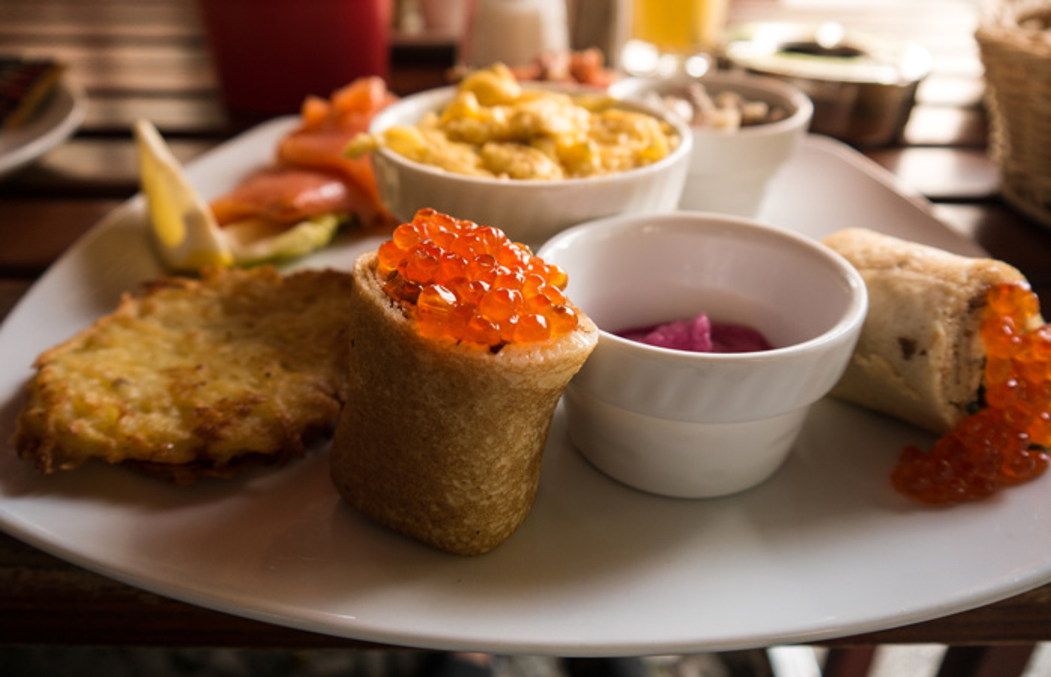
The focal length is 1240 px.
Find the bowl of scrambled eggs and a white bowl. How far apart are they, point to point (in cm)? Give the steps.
Bowl of scrambled eggs: pixel (526, 155), depth ≈ 36.9 cm
White bowl: pixel (520, 196), depth ≈ 35.7 cm
Gap in the image plane ≈ 1.4 cm
Depth gap = 36.9 - 35.7 = 1.2 cm
Straight-line distance = sqrt(gap in the image plane^2 + depth gap^2) = sqrt(1.4^2 + 1.2^2) = 1.8 cm
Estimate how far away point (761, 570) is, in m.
0.295
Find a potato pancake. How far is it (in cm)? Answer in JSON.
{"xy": [196, 375], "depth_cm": 32.6}
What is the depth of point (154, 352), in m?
0.339
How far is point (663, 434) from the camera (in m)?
0.312
